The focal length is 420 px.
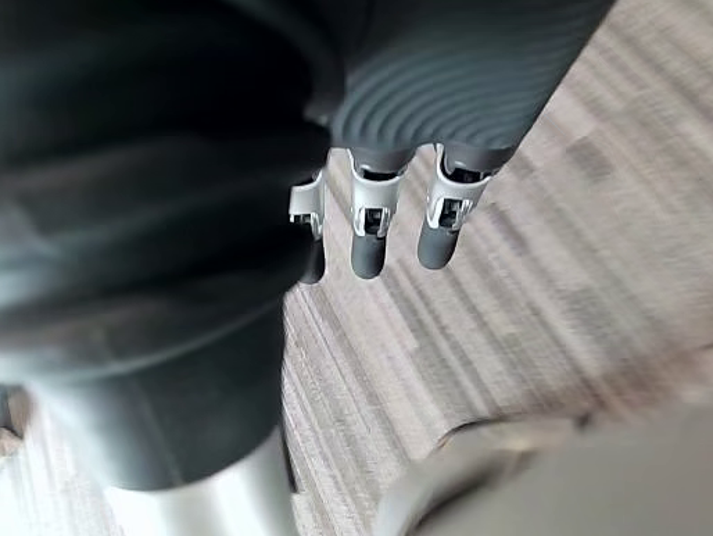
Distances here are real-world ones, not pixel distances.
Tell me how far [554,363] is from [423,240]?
439mm

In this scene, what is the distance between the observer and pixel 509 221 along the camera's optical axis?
0.581 metres

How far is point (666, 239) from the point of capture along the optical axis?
497 millimetres

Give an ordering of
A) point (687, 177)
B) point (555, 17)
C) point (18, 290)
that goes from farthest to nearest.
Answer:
point (687, 177), point (555, 17), point (18, 290)

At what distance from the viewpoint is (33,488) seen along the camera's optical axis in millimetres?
1049

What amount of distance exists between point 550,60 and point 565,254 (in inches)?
20.29

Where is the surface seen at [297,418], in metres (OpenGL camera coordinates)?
(-0.102, -0.261, -0.699)

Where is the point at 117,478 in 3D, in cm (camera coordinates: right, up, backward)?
(-3.5, -3.1, -5.7)

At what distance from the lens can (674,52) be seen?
52.8cm

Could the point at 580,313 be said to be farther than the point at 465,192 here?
Yes

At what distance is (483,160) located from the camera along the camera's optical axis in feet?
0.393

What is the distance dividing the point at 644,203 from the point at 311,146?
565 mm

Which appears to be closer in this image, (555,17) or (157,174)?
(157,174)

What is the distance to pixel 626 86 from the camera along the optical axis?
0.543 metres

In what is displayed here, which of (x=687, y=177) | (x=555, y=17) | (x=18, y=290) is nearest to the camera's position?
(x=18, y=290)

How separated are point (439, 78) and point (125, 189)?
0.184ft

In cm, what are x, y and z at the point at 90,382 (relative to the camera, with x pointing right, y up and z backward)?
(-3.4, -1.5, -5.1)

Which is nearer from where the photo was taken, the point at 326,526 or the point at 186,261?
the point at 186,261

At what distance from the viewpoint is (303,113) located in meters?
0.062

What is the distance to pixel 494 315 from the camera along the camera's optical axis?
1.869 feet

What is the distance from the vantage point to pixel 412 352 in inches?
24.37

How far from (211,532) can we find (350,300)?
0.625m

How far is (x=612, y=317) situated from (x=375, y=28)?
0.544 m
